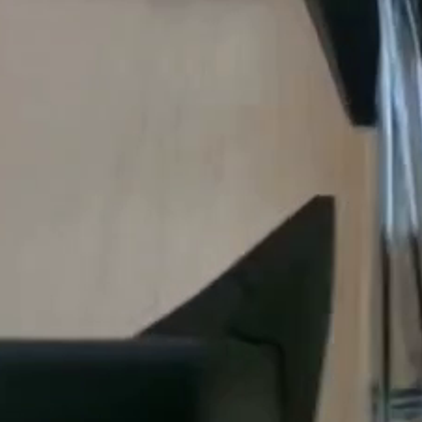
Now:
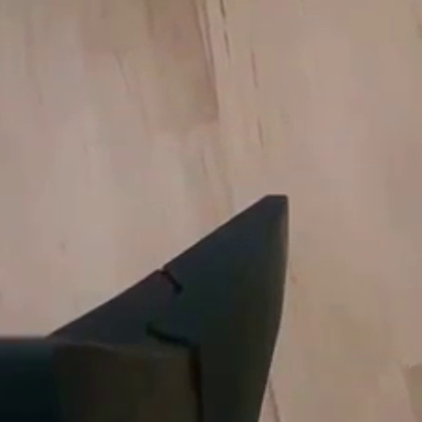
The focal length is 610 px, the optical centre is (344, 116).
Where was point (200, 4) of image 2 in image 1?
hidden
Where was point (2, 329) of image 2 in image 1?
out of view
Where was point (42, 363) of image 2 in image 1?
on the gripper
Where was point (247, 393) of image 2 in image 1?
on the gripper
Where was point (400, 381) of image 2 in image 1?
out of view
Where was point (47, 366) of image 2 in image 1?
on the gripper
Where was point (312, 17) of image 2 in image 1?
out of view
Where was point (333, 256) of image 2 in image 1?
out of view
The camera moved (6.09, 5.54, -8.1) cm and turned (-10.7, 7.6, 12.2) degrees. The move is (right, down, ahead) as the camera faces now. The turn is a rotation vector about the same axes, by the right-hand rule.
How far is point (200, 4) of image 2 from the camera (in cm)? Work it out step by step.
Same point in image 1: hidden, so can't triangulate
Estimated depth: about 24.3 cm
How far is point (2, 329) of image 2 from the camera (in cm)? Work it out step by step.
Same point in image 1: out of view, so can't triangulate
Estimated depth: about 20.7 cm
